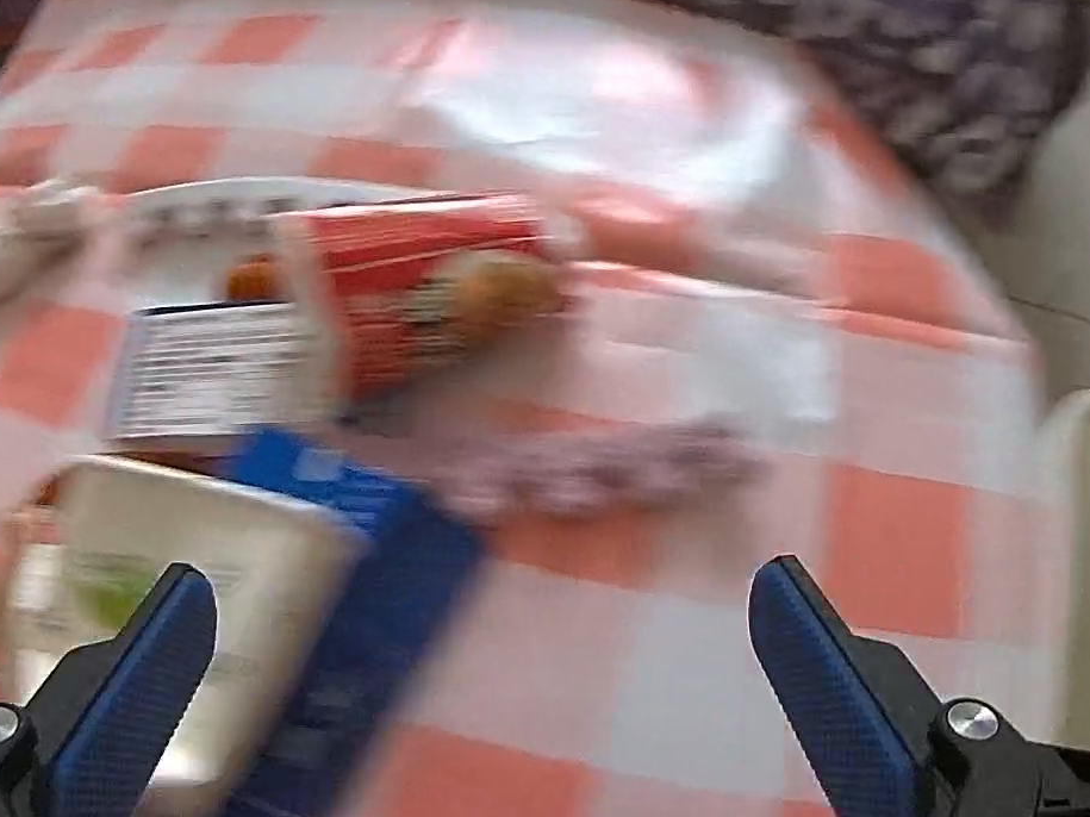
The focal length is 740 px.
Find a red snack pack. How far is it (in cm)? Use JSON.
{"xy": [402, 284], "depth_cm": 22.5}
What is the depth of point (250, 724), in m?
0.146
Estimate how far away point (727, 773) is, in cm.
18.4
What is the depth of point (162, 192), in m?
0.303
